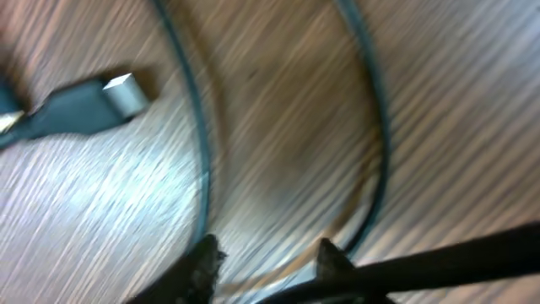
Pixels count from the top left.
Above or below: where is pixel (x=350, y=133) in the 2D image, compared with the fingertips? above
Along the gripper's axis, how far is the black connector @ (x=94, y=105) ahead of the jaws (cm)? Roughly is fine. 3
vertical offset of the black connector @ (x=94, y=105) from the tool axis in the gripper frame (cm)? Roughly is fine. up by 4
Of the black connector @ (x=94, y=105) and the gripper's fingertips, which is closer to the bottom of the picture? the gripper's fingertips
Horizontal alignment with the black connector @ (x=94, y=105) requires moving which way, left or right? left
